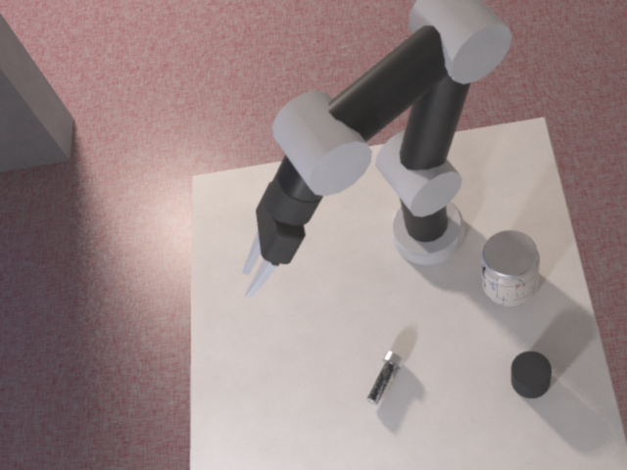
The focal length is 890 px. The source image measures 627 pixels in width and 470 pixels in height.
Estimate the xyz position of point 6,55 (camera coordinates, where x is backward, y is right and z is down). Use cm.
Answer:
(-232.5, -80.6, -47.2)

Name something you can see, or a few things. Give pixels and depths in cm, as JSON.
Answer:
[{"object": "cylinder", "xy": [531, 374], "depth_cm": 127.2}, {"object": "bolt", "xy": [384, 376], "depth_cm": 133.8}, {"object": "jar", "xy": [509, 267], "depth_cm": 130.1}]

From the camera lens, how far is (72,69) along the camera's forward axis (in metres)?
2.829

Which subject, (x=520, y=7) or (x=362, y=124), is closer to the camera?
(x=362, y=124)

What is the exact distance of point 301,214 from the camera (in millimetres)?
1154

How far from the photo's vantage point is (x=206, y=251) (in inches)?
60.58

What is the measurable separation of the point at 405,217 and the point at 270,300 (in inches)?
10.39

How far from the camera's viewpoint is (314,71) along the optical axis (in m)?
2.629

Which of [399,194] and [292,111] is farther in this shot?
[399,194]

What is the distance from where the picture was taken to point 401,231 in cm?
144.3

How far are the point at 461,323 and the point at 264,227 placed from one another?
380mm

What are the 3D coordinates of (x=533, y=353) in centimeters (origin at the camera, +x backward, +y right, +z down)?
(-128.6, 31.9, 17.3)

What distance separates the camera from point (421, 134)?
3.981 ft

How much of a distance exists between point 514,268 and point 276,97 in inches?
56.84

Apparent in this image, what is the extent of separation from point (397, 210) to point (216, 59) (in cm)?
142.8

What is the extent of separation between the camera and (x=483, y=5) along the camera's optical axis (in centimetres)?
109.0

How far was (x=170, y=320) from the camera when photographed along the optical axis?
2.303 metres

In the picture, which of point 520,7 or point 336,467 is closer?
point 336,467
